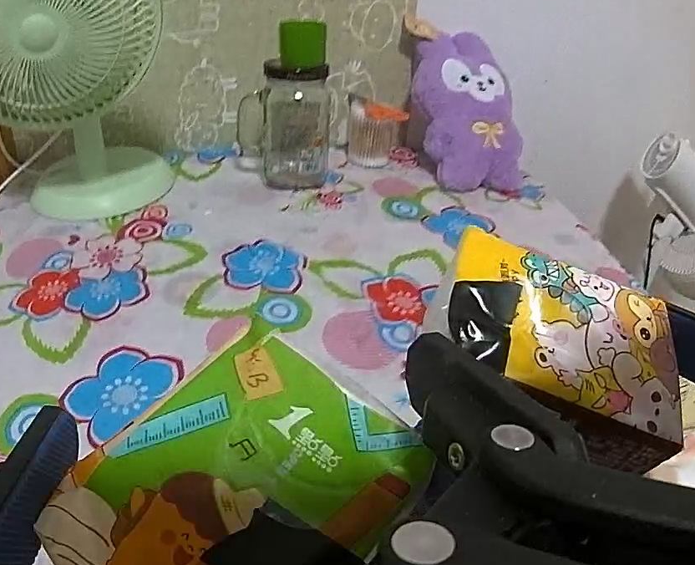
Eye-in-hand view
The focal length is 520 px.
farther from viewpoint the green tissue pack at pixel (236, 512) vs the worktop at pixel (153, 295) = worktop
range to pixel (74, 282) (cm) = 39.5
true distance the worktop at pixel (153, 295) to pixel (393, 57) (cm) = 46.0
depth reading for pixel (192, 95) (cm) = 61.3
depth margin pixel (606, 63) over pixel (75, 367) (cm) = 39.8
pixel (589, 134) depth from viewpoint (cm) = 78.5
